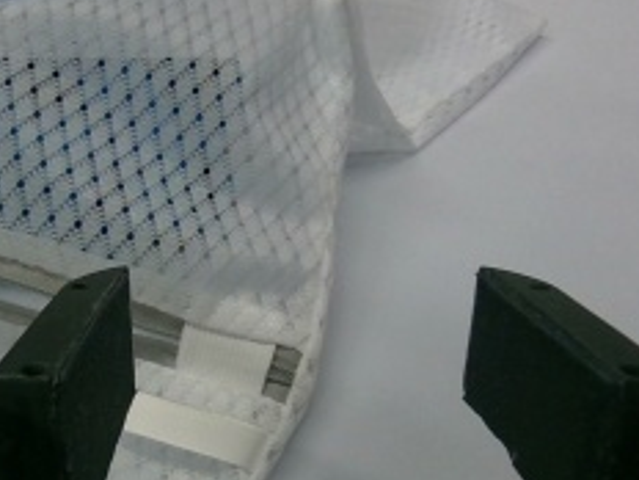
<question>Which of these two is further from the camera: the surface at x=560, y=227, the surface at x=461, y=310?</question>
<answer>surface at x=560, y=227</answer>
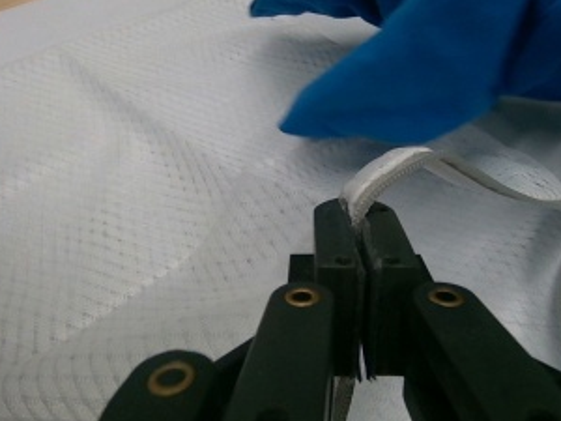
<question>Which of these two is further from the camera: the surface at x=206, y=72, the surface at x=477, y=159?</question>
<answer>surface at x=206, y=72</answer>
